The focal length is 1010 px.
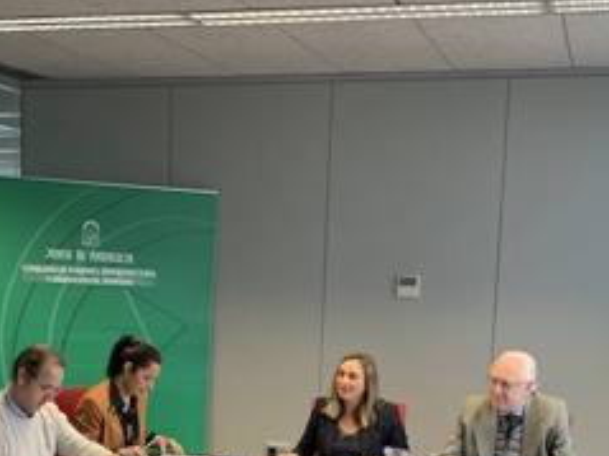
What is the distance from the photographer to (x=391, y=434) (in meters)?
4.68

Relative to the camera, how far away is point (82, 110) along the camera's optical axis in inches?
250

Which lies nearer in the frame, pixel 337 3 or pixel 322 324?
pixel 337 3

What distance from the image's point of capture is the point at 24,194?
569 centimetres

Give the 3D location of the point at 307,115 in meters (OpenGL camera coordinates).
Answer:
(0.00, 0.65, -6.05)

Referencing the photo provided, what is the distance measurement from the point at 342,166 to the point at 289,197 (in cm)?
37

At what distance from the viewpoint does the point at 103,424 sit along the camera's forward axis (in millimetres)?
4470

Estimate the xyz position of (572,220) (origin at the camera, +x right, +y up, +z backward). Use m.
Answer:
(1.46, 0.03, -5.74)

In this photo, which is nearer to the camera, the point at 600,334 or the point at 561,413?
the point at 561,413

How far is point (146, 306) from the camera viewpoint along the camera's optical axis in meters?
5.84

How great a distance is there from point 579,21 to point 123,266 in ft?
9.14

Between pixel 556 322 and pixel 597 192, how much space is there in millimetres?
739

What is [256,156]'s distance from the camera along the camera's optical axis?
6.13 meters

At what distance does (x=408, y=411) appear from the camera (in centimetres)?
590

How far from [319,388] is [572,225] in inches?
67.0

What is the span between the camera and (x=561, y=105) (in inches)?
226

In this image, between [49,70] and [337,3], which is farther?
[49,70]

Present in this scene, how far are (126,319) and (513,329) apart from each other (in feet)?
7.26

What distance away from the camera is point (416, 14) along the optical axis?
435 cm

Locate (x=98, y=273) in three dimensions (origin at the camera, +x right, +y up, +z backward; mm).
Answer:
(-1201, -265, -5768)

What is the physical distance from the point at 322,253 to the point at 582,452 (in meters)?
1.84
